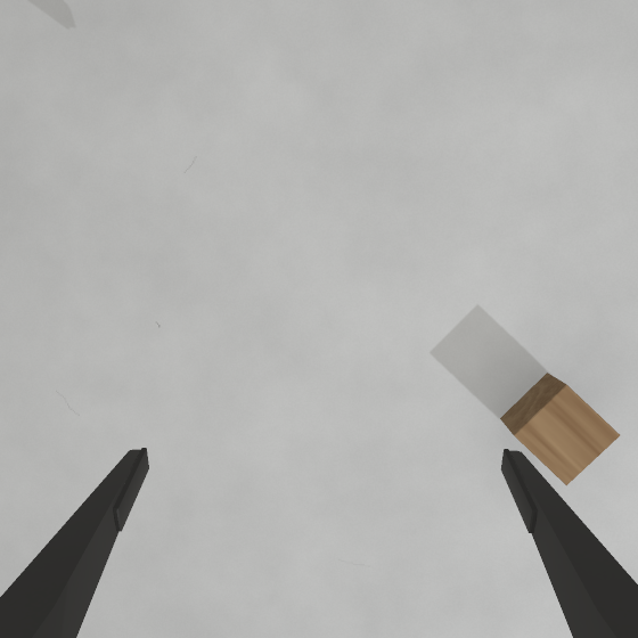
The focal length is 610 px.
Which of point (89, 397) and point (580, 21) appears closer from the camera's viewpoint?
point (580, 21)

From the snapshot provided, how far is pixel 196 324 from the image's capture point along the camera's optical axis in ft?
0.96

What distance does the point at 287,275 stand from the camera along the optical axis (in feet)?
0.94

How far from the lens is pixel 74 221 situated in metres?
0.30

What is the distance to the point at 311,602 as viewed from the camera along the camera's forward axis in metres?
0.30

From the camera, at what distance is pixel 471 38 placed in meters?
0.27

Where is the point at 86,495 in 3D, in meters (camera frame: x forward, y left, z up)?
(0.307, 0.117, -0.089)

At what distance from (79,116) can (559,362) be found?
0.25 meters

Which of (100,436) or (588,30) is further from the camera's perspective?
(100,436)

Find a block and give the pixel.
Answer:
[558, 427]

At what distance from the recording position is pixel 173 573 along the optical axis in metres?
0.30

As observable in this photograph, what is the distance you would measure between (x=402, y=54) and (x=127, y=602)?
0.30 metres

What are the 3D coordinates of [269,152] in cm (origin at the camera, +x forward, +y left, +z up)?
(28.4, 2.3, 7.8)

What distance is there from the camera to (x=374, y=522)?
0.961ft

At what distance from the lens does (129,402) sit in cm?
30.1

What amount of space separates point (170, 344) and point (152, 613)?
0.14 metres

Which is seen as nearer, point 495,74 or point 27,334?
point 495,74

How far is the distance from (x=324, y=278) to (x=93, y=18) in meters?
0.16
